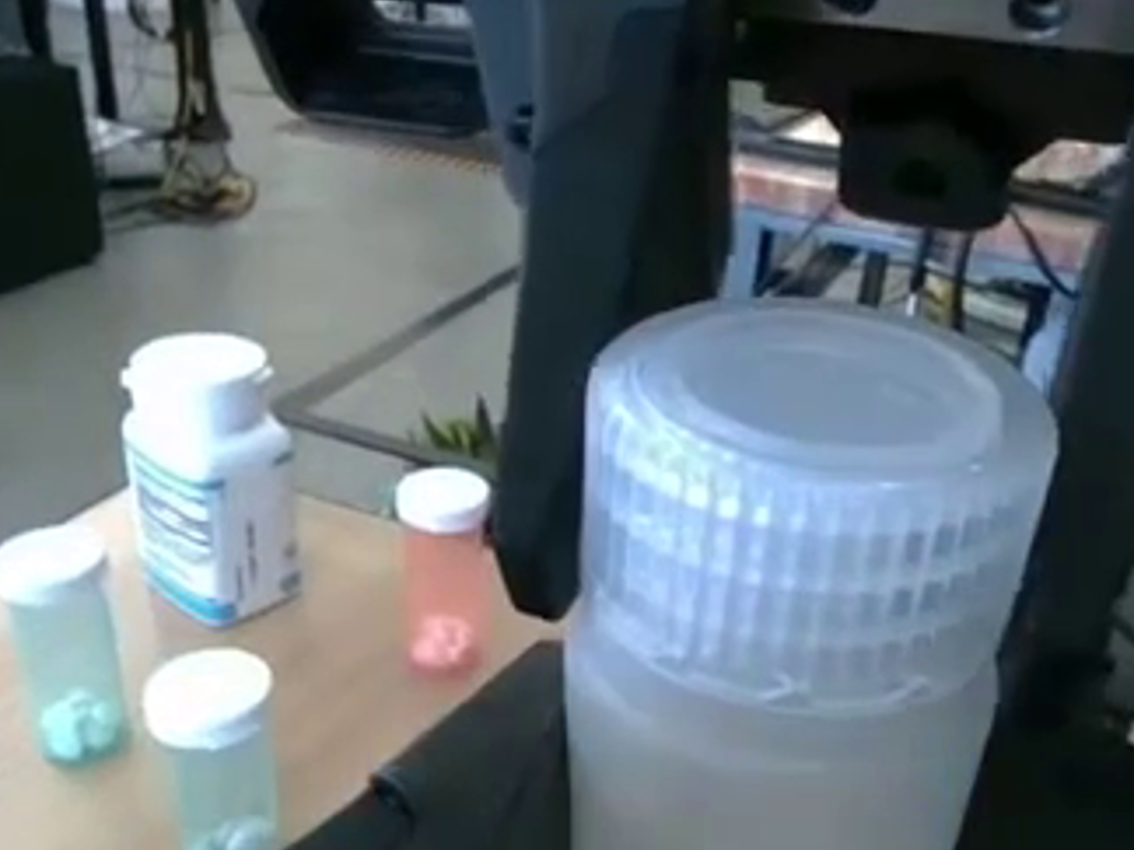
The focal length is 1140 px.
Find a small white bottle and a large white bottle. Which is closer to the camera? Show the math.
Small white bottle: pixel (208, 690), depth ≈ 24.7 cm
Large white bottle: pixel (820, 445), depth ≈ 7.5 cm
Comparison: 7.5 < 24.7
Closer: large white bottle
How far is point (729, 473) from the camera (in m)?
0.07
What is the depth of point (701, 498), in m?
0.07
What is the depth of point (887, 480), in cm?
7.1
